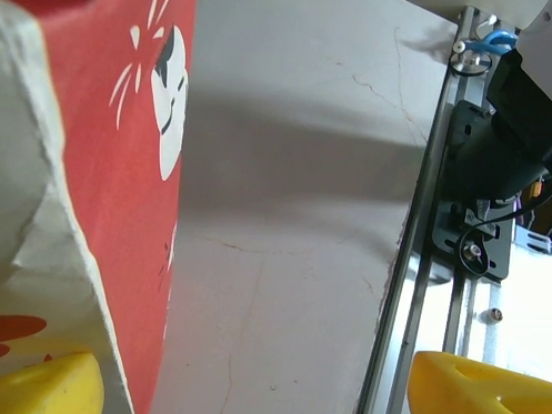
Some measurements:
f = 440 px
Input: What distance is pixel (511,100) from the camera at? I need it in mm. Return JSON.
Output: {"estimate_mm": 320}
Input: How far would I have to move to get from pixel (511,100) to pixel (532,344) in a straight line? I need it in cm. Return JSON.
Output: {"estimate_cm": 18.6}
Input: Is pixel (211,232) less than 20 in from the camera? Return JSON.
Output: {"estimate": true}
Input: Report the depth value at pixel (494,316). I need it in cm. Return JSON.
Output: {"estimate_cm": 34.6}
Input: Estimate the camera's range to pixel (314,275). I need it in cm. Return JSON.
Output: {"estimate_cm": 32.1}
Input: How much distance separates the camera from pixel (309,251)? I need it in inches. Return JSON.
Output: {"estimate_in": 13.0}
